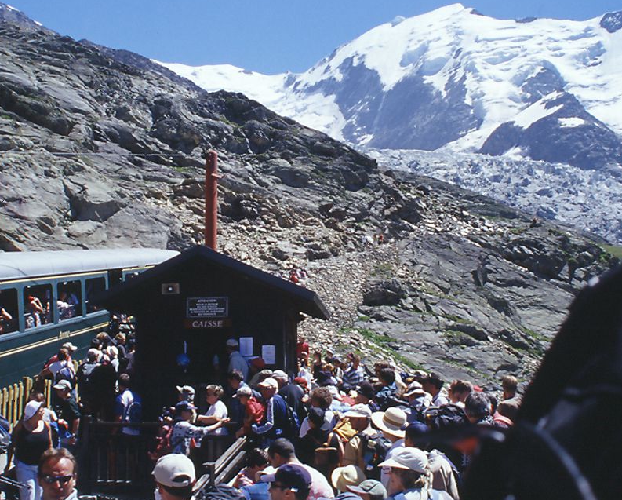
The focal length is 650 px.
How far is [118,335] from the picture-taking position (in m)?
19.3

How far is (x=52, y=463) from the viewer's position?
5.10 meters

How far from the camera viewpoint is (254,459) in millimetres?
6887

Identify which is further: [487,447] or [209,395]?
[209,395]

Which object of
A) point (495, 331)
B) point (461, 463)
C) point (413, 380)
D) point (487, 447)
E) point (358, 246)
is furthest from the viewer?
point (358, 246)

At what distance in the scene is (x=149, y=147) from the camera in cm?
4966

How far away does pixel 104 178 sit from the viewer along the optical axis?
40226mm

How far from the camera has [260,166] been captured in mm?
53800

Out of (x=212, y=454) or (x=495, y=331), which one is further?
(x=495, y=331)

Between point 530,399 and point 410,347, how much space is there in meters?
27.6

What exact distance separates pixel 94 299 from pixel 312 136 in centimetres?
4942

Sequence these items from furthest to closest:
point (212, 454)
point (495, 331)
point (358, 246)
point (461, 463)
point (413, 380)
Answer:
point (358, 246), point (495, 331), point (413, 380), point (212, 454), point (461, 463)

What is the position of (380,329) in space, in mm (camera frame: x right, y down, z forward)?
(3219, 3690, 30330)

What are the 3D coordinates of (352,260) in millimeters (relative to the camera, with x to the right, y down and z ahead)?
(2665, 699, 41604)

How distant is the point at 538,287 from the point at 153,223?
27.6 m

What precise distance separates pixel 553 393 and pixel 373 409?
314 inches

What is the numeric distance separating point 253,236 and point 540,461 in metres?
42.8

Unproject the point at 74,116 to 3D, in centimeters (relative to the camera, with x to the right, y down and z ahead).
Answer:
(-1755, -992, 4814)

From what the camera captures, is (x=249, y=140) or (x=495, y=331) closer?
(x=495, y=331)

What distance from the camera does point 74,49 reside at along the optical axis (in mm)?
64784

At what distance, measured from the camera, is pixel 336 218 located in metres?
49.9

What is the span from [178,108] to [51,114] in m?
14.1

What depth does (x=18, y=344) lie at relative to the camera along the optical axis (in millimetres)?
14580
